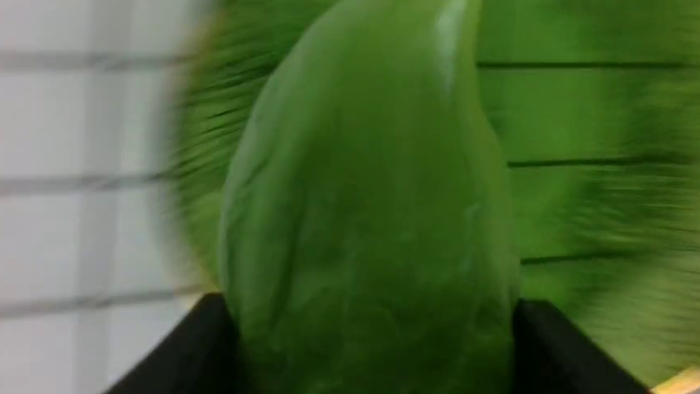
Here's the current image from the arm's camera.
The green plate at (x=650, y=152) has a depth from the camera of 30 centimetres.
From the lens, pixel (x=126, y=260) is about 26 centimetres away.
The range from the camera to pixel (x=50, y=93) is 25 centimetres.
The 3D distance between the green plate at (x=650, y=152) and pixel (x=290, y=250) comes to 24 centimetres.
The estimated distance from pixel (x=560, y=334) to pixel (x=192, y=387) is 5 centimetres.
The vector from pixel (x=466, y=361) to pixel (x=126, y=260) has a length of 19 centimetres.
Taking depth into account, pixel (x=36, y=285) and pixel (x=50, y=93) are 7 centimetres apart.
